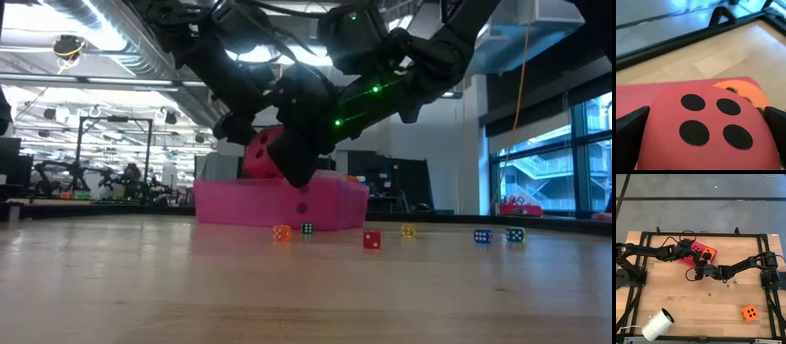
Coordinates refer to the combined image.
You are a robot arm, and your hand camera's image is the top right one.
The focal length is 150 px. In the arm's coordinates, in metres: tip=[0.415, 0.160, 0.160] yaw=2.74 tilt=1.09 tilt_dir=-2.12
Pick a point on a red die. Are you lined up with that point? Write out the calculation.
Red die: at (709, 125)
Going straight down, the gripper lands at: (705, 113)
Offset right in the picture ≈ -0.007 m (measured parallel to the ground, though from here the point appears right of the landing spot)
Offset up in the picture ≈ -0.022 m
Picture right, in the arm's axes = (cos(yaw), sin(yaw)) = (cos(2.74), sin(2.74)) = (-0.920, 0.391)
Picture up, in the arm's axes = (-sin(yaw), cos(yaw)) = (-0.391, -0.920)
Move = offset right × picture right + offset up × picture up = -0.007 × (-0.920, 0.391) + (-0.022) × (-0.391, -0.920) = (0.015, 0.018) m
New position = tip + move = (0.415, 0.160) + (0.015, 0.018) = (0.430, 0.178) m
Length of the move = √(0.015² + 0.018²) = 0.023 m
Lined up (within 0.02 m)? 0.023 ≥ 0.02, so no
